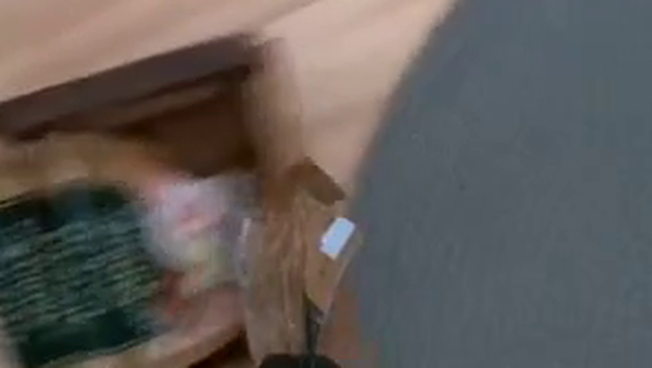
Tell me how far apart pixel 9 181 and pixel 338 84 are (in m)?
0.110

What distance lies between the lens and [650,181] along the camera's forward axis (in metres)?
0.245

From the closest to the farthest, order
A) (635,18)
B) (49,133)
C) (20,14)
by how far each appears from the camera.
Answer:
(49,133) < (20,14) < (635,18)

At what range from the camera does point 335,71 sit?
236 mm

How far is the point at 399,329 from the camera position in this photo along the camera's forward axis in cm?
23.4

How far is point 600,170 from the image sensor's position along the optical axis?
0.798ft

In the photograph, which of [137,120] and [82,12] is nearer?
[137,120]

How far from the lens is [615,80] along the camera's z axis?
24.5 centimetres

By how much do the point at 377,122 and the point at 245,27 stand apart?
5.2 centimetres

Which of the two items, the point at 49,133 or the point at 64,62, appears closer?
the point at 49,133

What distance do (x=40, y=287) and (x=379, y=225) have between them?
0.111m

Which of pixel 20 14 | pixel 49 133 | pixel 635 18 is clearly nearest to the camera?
pixel 49 133

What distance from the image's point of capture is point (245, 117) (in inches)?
7.69

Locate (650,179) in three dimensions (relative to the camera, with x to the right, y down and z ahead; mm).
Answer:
(103, 0, 245)

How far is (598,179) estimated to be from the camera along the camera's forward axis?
24.3cm

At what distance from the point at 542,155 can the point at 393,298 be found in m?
0.066

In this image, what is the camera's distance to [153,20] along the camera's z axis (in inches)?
9.08

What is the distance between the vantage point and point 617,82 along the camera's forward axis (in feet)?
0.804

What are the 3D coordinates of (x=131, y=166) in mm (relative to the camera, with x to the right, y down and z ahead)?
(-50, -5, 179)

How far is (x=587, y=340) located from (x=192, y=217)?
0.458 ft

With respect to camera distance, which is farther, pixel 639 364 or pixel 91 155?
pixel 639 364

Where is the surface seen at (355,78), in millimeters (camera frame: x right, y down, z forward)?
(8, -33, 237)

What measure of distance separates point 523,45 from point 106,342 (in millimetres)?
159
